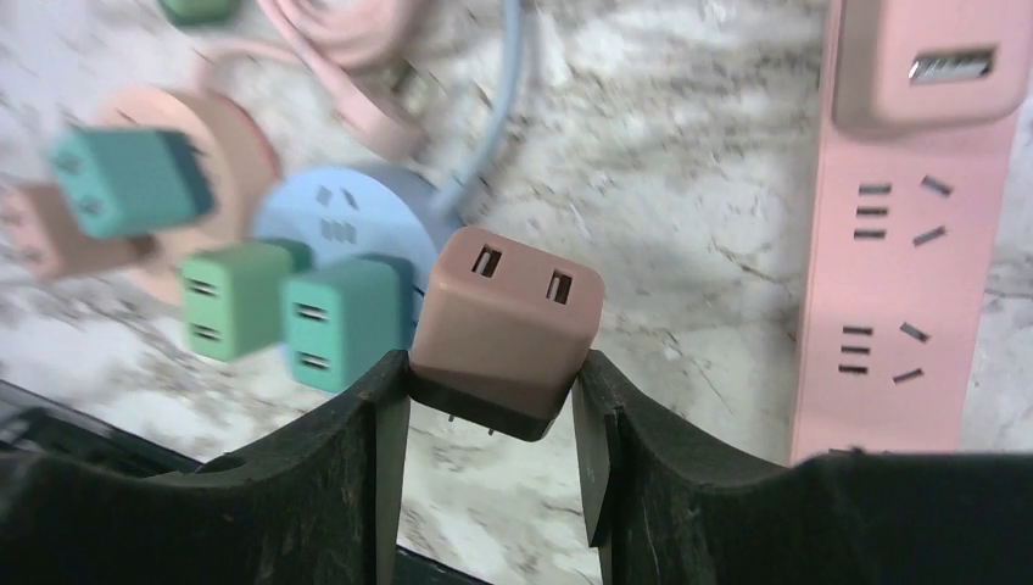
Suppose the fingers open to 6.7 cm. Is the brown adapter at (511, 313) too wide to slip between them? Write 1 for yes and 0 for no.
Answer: 0
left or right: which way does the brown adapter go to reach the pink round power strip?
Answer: left
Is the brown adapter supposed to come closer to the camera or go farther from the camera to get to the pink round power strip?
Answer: farther
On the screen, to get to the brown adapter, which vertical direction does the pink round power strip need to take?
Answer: down
